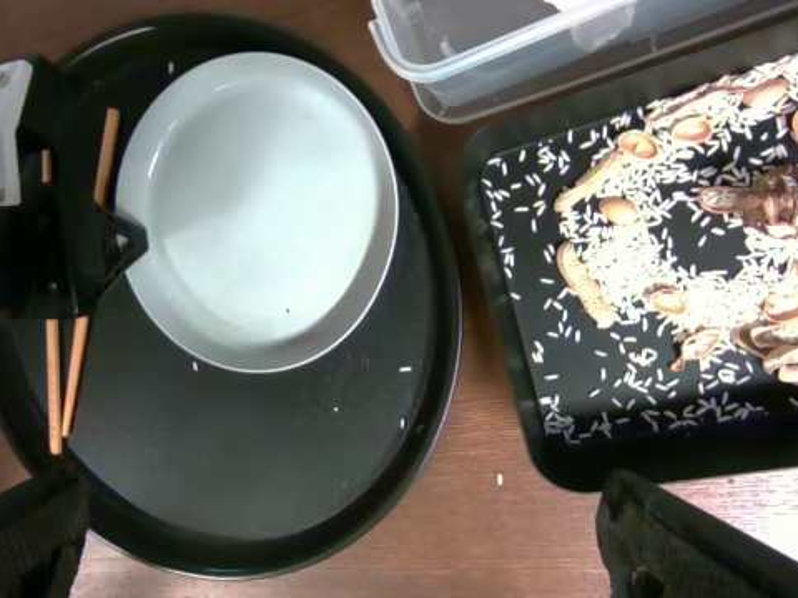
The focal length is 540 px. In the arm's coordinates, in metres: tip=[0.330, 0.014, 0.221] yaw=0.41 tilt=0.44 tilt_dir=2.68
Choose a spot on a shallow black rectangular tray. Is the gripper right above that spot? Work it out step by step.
Shallow black rectangular tray: at (785, 439)
Spot straight below the gripper: (454, 329)
Error right in the image: about 0.156 m
Error up in the image: about -0.046 m
Image right, in the arm's axes = (cos(yaw), sin(yaw)) = (cos(0.41), sin(0.41)) = (0.917, 0.399)
Image up, in the arm's axes = (-sin(yaw), cos(yaw)) = (-0.399, 0.917)
Move = error right * image right + error up * image up = 0.156 * (0.917, 0.399) + (-0.046) * (-0.399, 0.917) = (0.161, 0.020) m
Target = tip + move = (0.330, 0.014) + (0.161, 0.020) = (0.491, 0.034) m
Length of the move = sqrt(0.161^2 + 0.020^2) = 0.162 m
Lined up (within 0.02 m)? 0.162 >= 0.02, so no
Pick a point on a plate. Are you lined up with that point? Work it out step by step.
Plate: at (256, 188)
Spot straight below the gripper: (454, 329)
Error right in the image: about -0.123 m
Error up in the image: about 0.080 m
Image right, in the arm's axes = (cos(yaw), sin(yaw)) = (cos(0.41), sin(0.41)) = (0.917, 0.399)
Image up, in the arm's axes = (-sin(yaw), cos(yaw)) = (-0.399, 0.917)
Move = error right * image right + error up * image up = -0.123 * (0.917, 0.399) + 0.080 * (-0.399, 0.917) = (-0.145, 0.024) m
Target = tip + move = (0.330, 0.014) + (-0.145, 0.024) = (0.185, 0.038) m
Length of the move = sqrt((-0.145)^2 + 0.024^2) = 0.147 m
Lined up (within 0.02 m)? 0.147 >= 0.02, so no
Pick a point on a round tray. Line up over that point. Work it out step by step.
Round tray: at (250, 467)
Spot straight below the gripper: (454, 329)
Error right in the image: about -0.133 m
Error up in the image: about -0.103 m
Image right, in the arm's axes = (cos(yaw), sin(yaw)) = (cos(0.41), sin(0.41)) = (0.917, 0.399)
Image up, in the arm's axes = (-sin(yaw), cos(yaw)) = (-0.399, 0.917)
Move = error right * image right + error up * image up = -0.133 * (0.917, 0.399) + (-0.103) * (-0.399, 0.917) = (-0.081, -0.148) m
Target = tip + move = (0.330, 0.014) + (-0.081, -0.148) = (0.249, -0.134) m
Length of the move = sqrt((-0.081)^2 + (-0.148)^2) = 0.169 m
Already lined up (within 0.02 m)? 0.169 >= 0.02, so no
